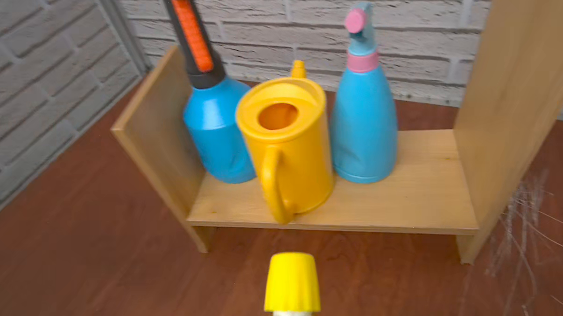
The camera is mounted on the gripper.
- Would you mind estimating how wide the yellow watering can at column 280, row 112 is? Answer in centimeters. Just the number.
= 8.6
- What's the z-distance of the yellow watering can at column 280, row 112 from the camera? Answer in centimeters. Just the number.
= 34.6
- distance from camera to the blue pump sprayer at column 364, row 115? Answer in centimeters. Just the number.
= 34.4
